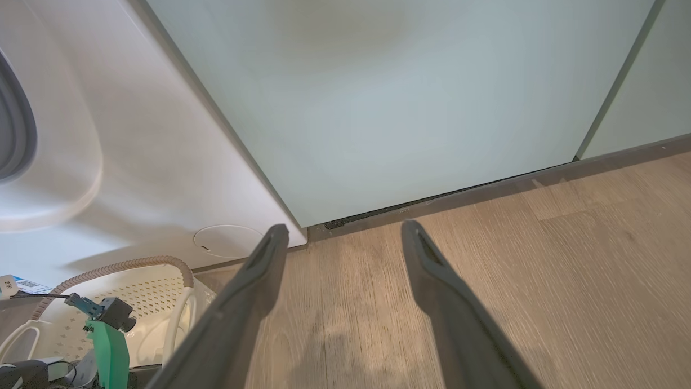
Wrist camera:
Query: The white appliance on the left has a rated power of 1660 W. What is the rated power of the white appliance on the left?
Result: Its rated power is 1660 W.
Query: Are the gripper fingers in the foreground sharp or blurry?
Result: The gripper fingers look somewhat blurry.
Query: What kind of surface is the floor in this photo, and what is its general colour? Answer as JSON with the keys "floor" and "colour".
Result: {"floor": "wood-look planks", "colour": "brown"}
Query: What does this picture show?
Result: Two dark gripper fingers reach over a wood-look floor in front of pale green panels, with a white front-loading appliance and a light-coloured basket holding some items on the left.
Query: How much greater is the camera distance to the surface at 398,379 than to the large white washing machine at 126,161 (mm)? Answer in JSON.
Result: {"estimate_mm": 73}
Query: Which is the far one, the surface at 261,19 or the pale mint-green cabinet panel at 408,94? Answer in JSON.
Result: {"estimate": "pale mint-green cabinet panel at 408,94"}
